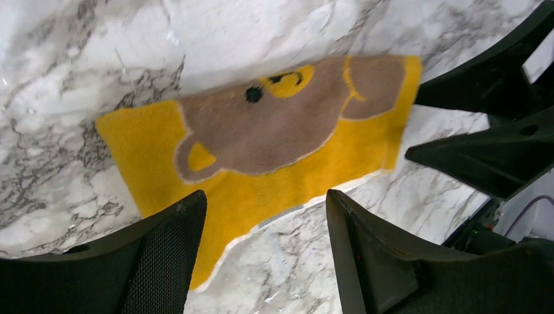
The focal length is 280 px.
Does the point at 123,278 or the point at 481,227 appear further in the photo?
the point at 481,227

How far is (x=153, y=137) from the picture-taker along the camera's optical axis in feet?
0.536

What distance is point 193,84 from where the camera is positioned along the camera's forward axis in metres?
0.194

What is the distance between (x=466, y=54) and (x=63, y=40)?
0.413 m

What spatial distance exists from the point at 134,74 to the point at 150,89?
0.013m

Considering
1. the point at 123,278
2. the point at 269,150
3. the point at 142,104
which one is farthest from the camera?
the point at 269,150

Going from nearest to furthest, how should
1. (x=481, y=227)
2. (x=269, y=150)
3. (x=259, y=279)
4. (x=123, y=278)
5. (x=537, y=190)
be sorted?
(x=123, y=278) → (x=269, y=150) → (x=259, y=279) → (x=481, y=227) → (x=537, y=190)

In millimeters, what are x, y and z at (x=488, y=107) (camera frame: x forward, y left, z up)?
(270, -201, 51)

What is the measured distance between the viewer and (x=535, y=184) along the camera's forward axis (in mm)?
644

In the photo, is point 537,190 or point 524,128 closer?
point 524,128

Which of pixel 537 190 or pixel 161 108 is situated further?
pixel 537 190

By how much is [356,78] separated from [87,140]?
196mm

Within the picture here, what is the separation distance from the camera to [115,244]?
0.250 ft

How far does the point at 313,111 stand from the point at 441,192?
31.0 cm

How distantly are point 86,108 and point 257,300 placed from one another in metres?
0.232

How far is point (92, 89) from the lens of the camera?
165mm

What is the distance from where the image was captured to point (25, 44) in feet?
0.476

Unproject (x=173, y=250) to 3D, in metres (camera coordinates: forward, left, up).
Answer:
(0.101, 0.038, -0.032)

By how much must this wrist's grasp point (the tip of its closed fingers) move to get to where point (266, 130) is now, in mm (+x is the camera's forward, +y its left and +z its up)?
(64, 2, 41)

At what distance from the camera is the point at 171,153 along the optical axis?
171 millimetres

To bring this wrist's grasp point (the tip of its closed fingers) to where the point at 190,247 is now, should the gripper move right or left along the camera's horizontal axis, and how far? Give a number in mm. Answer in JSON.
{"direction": "left", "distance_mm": 31}

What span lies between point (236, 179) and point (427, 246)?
154 millimetres

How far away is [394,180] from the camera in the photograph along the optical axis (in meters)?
0.354

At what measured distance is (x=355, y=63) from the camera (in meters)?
0.224

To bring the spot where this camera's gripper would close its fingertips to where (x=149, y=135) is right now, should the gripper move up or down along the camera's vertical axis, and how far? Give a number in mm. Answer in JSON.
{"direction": "up", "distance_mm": 33}

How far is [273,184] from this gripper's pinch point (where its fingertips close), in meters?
0.084

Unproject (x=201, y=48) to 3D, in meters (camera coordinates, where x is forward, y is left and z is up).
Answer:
(0.190, 0.053, 0.075)
